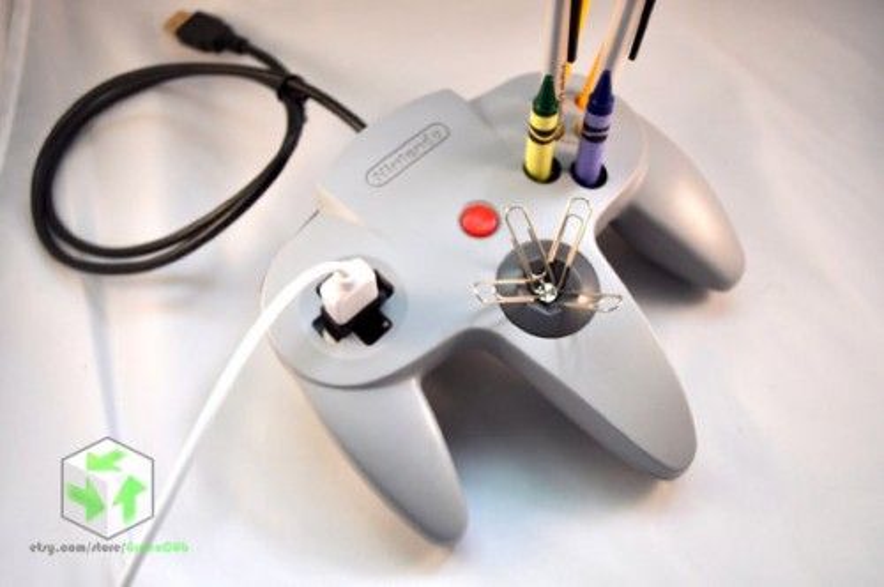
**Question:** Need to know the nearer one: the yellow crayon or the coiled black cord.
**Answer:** the yellow crayon

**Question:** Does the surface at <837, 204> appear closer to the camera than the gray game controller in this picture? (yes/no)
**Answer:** no

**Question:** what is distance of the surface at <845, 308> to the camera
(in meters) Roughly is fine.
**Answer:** about 0.41m

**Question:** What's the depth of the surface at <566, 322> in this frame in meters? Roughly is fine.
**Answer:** about 0.37m

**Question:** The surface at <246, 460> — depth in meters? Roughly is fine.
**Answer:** about 0.39m

